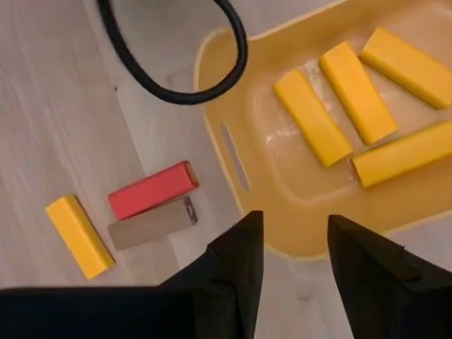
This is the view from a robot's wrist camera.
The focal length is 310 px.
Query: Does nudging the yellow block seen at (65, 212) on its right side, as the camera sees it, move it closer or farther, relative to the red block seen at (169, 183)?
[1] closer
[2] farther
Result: [2] farther
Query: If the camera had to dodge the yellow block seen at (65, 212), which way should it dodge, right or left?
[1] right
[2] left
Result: [1] right
